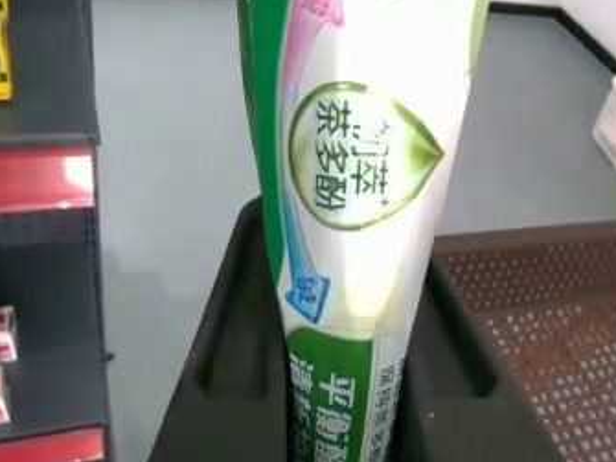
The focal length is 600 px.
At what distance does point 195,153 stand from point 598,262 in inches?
54.81

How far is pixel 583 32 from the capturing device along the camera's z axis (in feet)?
9.141

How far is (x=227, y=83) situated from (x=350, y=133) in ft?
6.690

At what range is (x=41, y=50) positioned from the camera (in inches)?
18.00

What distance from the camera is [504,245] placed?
0.531 meters

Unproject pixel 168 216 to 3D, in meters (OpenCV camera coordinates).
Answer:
(-0.386, -0.039, 1.635)

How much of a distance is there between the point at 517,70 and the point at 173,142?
4.724 ft

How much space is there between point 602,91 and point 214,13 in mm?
1574

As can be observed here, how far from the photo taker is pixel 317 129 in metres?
0.061

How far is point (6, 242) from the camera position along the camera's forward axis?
81.8 cm

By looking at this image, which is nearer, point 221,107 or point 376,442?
point 376,442

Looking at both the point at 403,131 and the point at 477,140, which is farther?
the point at 477,140

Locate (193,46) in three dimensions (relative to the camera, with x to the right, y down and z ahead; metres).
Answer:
(-0.407, -0.650, 2.119)

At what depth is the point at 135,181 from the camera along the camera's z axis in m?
1.691

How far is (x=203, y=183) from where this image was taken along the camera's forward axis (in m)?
1.732

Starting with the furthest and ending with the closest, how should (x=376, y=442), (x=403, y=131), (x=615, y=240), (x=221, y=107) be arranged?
(x=221, y=107) → (x=615, y=240) → (x=376, y=442) → (x=403, y=131)

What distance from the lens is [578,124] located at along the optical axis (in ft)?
7.588

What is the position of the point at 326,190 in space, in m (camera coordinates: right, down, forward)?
(0.002, -0.004, 0.064)

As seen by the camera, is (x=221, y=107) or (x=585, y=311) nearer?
(x=585, y=311)

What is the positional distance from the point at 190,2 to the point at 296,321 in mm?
2435

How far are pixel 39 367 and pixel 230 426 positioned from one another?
0.739 m

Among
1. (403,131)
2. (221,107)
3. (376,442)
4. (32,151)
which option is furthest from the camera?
(221,107)

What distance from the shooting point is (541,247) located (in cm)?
54.5
